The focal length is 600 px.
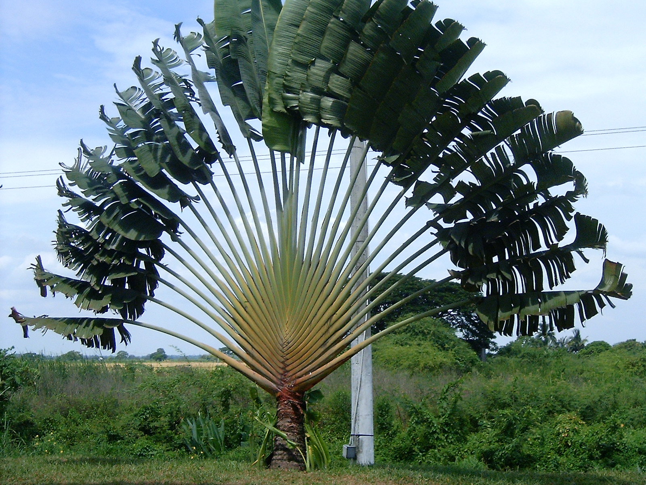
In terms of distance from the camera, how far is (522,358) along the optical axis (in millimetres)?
18078

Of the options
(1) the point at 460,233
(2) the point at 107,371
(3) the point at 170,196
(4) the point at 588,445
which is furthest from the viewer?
(2) the point at 107,371

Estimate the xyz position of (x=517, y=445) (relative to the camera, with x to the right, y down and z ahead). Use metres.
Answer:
(3.65, 3.80, 11.22)

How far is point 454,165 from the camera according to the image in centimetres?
700

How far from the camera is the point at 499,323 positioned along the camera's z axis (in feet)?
22.9

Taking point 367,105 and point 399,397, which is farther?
point 399,397

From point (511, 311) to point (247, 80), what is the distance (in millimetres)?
4485

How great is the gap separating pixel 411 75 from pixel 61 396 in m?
11.0

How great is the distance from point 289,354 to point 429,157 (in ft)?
9.51

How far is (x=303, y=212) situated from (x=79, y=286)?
3474 millimetres

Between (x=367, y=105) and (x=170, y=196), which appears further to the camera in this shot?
(x=170, y=196)

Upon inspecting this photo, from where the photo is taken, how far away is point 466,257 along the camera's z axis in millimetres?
7148

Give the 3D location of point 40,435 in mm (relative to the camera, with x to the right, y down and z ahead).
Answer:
(-5856, 4006, 12383)

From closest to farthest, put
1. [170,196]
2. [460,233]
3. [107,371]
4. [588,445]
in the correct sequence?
[460,233], [170,196], [588,445], [107,371]

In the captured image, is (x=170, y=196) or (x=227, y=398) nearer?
(x=170, y=196)

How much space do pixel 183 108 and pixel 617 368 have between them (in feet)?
44.3

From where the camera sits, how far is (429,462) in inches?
453

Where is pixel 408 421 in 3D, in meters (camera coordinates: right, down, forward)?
(1.84, 3.85, 12.83)

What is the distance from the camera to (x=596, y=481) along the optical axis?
25.8ft

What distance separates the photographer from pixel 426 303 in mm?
26891

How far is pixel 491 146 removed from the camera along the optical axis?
6.78 meters

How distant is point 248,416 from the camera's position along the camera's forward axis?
12492 mm

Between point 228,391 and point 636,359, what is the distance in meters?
11.0
